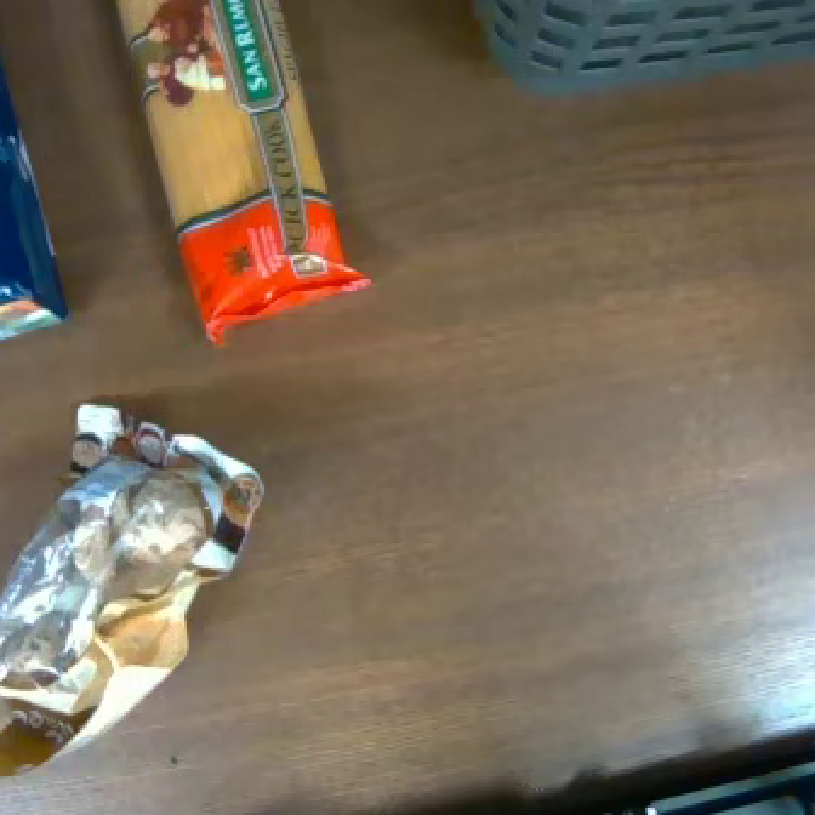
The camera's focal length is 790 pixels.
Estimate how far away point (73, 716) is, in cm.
36.5
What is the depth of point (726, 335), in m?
0.450
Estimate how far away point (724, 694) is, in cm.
43.4
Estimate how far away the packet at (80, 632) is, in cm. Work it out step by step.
Real span ≈ 17.8 cm
Edges: (5, 776), (182, 438)
Span in the image = √((182 − 5)² + (776 − 438)²) = 382 px
Distance = focal length × real span ÷ span in the image = 790 × 17.8 ÷ 382 = 36.8 cm
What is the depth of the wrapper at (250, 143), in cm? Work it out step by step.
Real span ≈ 8.2 cm
Edges: (160, 173), (310, 125)
Span in the image = √((310 − 160)² + (173 − 125)²) = 157 px
Distance = focal length × real span ÷ span in the image = 790 × 8.2 ÷ 157 = 41.3 cm
